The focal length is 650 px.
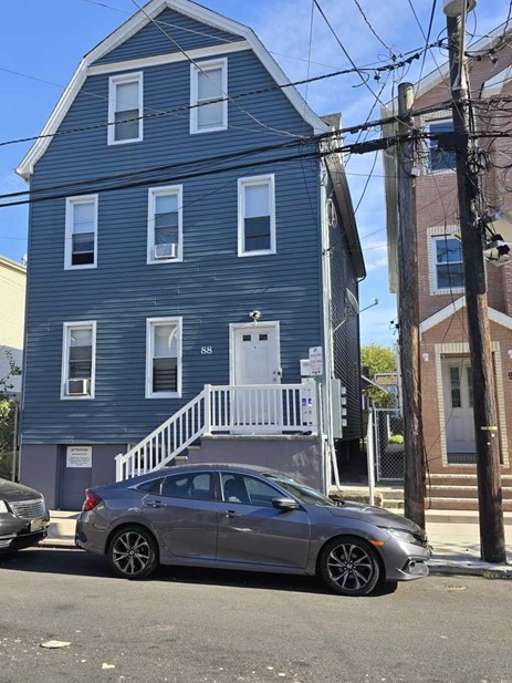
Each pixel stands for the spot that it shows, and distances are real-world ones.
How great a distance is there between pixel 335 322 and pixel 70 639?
12541mm

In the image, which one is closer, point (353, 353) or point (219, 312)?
point (219, 312)

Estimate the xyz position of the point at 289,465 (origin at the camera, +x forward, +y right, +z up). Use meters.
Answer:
(12.62, 0.63, -2.39)

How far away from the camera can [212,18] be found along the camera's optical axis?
51.7ft

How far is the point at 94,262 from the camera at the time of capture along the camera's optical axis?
52.2 feet

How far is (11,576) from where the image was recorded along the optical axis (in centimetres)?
792

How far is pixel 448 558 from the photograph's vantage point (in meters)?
9.29

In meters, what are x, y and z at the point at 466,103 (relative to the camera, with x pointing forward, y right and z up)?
(9.46, 2.99, 3.39)

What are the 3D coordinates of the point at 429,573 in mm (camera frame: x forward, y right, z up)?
(8645, 2259, -3033)

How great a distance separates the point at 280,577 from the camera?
314 inches

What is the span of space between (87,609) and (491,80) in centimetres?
1475

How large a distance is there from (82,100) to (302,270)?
7.48 meters

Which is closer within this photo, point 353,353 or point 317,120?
point 317,120

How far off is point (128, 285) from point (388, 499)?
7.70m

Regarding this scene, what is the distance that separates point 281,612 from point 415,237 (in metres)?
6.07

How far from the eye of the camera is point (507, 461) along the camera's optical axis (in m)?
13.6

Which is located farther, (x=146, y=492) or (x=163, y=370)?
(x=163, y=370)

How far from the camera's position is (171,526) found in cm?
787

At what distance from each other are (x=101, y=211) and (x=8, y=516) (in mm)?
9386

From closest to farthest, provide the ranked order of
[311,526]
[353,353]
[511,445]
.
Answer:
[311,526], [511,445], [353,353]

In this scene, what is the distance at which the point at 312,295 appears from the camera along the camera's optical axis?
14.4 m

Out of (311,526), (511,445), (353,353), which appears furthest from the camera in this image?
(353,353)

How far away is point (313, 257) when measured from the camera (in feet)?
47.7
